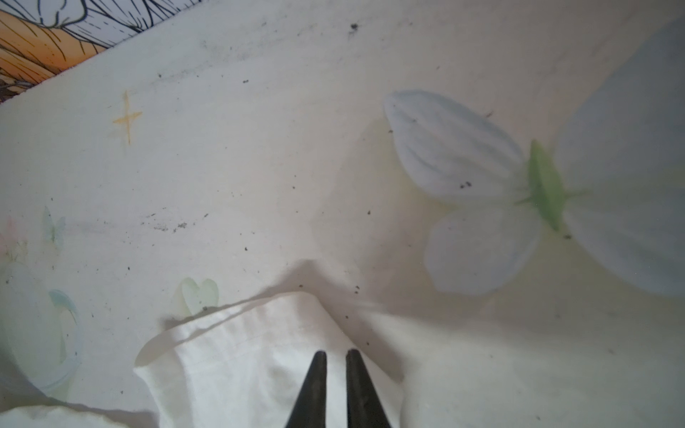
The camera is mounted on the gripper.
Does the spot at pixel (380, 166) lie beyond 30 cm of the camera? nope
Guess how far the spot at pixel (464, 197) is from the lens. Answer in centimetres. approximately 9.7 cm
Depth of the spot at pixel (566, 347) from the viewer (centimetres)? approximately 8.7 cm
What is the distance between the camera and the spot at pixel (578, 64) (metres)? approximately 0.082 m
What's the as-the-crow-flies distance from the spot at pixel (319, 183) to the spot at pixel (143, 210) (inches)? approximately 5.6 in
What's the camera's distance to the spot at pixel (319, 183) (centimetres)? approximately 12.0 cm
